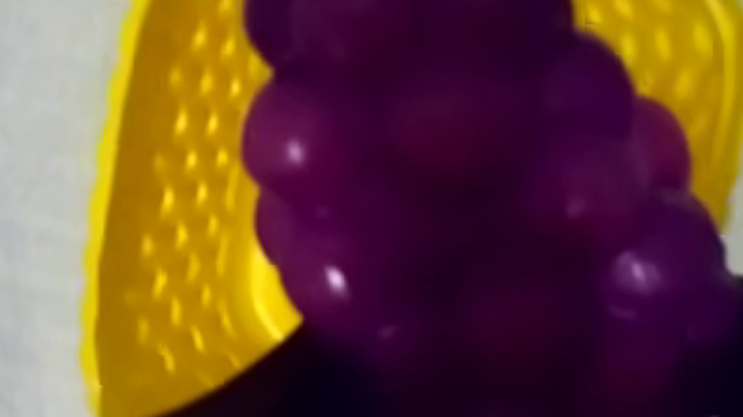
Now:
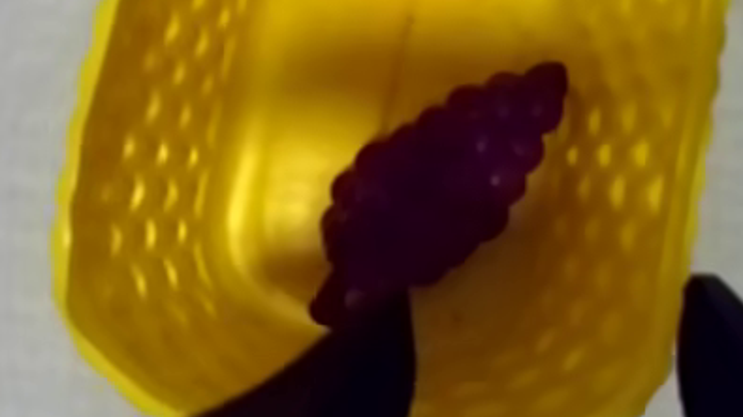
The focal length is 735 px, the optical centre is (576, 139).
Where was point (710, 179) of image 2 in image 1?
[727, 236]
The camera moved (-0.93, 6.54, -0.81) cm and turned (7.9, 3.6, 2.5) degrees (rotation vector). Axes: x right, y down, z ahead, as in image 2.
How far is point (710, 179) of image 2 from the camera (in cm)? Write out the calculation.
Same point in image 1: (727, 236)
Lens distortion: small
Corrected for the turn = (727, 236) rotated by (-7.9, -3.6, -2.5) degrees = (689, 334)
Disparity in y = 334 - 179 = 155 px
Pixels from centre = 334 - 139 = 195 px
Depth = (focal length * move down - pixels from centre * move ahead) / disparity = (735 * 6.54 - 195 * (-0.81)) / 155 = (4806.9 - (-157.95)) / 155 = 4964.85 / 155 = 32.0 cm
